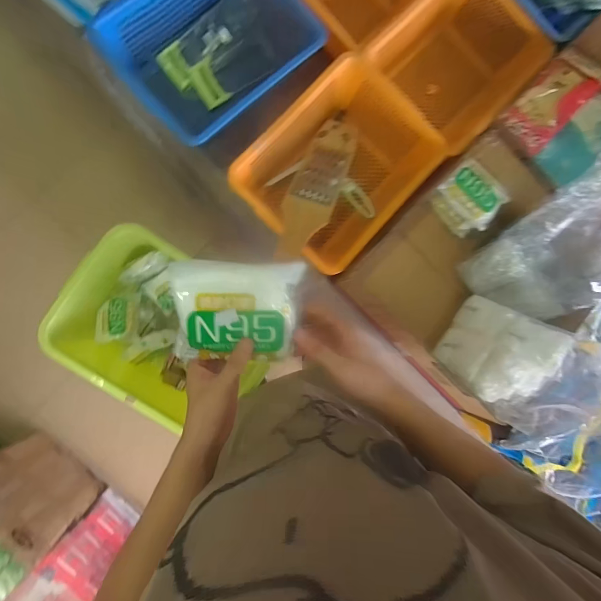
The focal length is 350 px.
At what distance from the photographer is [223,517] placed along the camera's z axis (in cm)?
30.1

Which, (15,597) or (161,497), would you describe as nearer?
(161,497)

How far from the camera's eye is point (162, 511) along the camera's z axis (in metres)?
0.387

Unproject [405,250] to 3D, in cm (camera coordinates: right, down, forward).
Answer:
(24.8, -11.8, 82.4)

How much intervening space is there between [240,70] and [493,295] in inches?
29.54

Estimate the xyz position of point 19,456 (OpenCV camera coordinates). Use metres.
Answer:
(-0.938, 0.520, 1.162)

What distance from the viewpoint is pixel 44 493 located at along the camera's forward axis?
3.547 ft

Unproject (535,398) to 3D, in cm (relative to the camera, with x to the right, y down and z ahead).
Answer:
(43.0, 17.8, 63.5)

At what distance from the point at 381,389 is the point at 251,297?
19.0cm

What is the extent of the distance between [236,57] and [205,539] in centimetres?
85.4

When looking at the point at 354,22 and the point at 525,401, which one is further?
the point at 354,22

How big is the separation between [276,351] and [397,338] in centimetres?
39.2

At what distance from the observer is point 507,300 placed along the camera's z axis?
0.773 metres

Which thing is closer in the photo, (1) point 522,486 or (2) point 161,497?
(1) point 522,486

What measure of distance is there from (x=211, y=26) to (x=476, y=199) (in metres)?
0.668

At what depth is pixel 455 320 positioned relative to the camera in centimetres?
77.5

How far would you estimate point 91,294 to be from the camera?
881 millimetres

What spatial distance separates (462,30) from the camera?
0.792m

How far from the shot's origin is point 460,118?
0.816 m

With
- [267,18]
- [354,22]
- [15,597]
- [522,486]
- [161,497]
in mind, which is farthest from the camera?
[15,597]

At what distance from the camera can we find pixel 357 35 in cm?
81.6

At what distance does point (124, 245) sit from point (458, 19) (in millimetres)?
948

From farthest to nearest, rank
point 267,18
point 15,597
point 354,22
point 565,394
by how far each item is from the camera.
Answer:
point 15,597 > point 354,22 > point 267,18 > point 565,394
